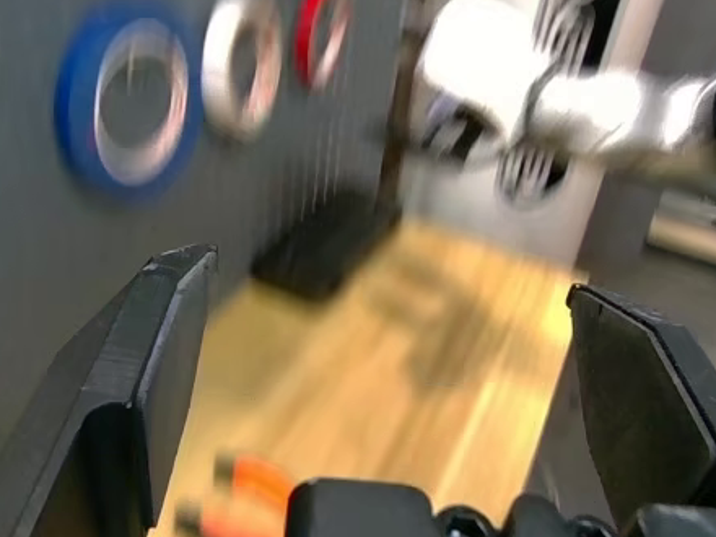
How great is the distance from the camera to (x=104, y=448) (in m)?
0.083

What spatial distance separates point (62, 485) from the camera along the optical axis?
0.239 ft

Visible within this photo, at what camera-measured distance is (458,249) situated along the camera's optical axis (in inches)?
25.94

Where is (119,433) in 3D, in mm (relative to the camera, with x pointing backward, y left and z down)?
(-83, 31, 21)

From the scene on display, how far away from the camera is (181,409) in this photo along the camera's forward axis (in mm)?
105

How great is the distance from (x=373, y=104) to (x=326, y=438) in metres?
0.361

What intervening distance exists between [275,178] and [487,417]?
0.828 ft

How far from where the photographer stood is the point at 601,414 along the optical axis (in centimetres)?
10.5

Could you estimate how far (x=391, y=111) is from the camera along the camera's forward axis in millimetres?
718

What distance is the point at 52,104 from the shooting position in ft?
1.068

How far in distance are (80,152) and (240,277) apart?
20.0cm

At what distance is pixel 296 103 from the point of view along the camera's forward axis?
20.98 inches

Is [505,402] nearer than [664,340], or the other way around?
[664,340]

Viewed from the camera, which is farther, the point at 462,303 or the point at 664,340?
the point at 462,303

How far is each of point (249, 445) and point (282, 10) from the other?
1.062ft

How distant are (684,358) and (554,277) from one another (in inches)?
21.46

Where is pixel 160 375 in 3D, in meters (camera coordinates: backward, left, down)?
(-0.091, 0.028, 0.015)

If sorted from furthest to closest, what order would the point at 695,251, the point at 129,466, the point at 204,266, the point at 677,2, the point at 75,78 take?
1. the point at 695,251
2. the point at 677,2
3. the point at 75,78
4. the point at 204,266
5. the point at 129,466

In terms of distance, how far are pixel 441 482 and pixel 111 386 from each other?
384 mm

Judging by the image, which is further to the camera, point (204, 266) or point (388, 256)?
point (388, 256)

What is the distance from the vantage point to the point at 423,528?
0.062 metres

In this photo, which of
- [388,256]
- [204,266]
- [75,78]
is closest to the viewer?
[204,266]

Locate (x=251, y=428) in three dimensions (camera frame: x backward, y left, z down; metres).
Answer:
(-0.472, 0.078, 0.117)
